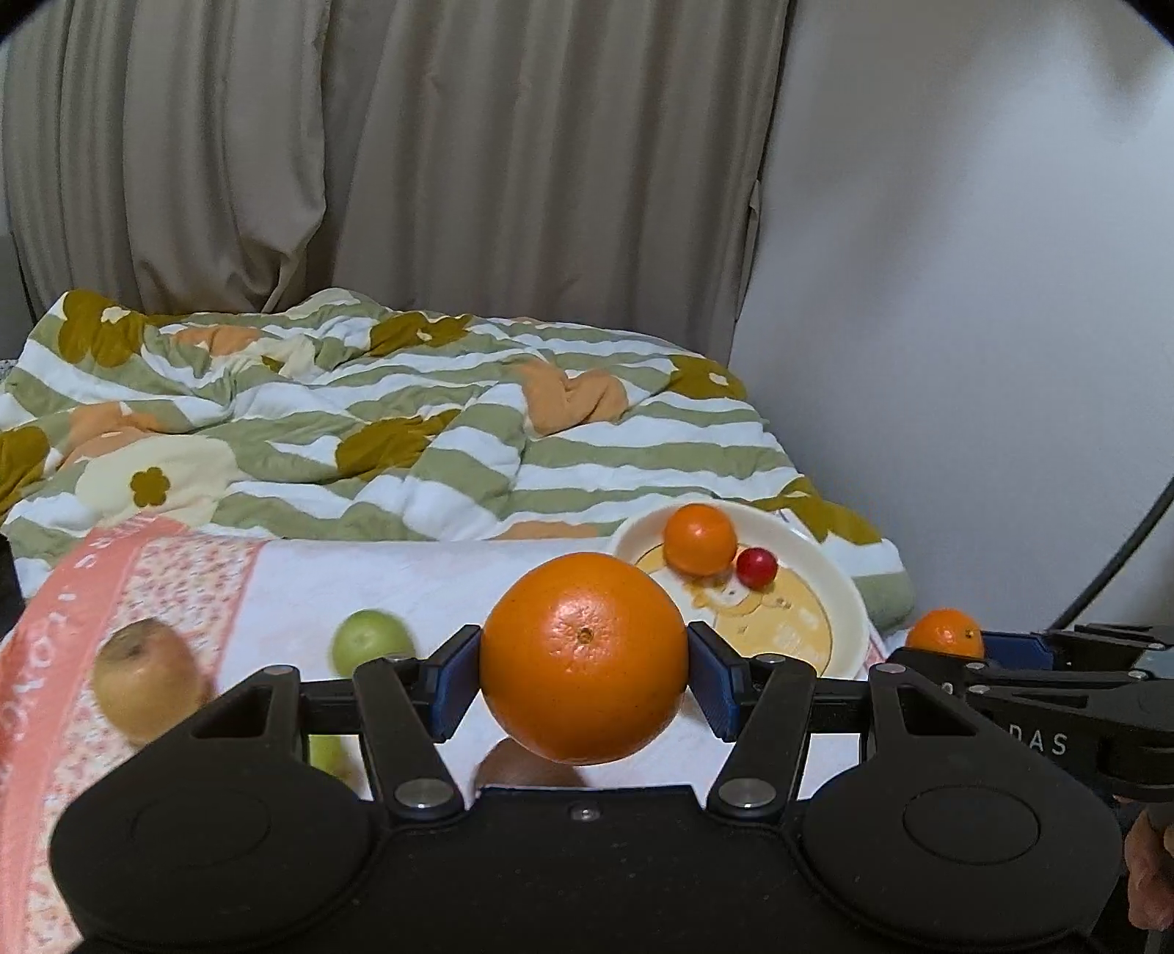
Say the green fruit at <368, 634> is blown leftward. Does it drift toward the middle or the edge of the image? the edge
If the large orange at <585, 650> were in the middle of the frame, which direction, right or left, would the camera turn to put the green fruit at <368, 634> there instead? left
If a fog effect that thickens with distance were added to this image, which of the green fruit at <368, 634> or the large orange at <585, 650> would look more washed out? the green fruit
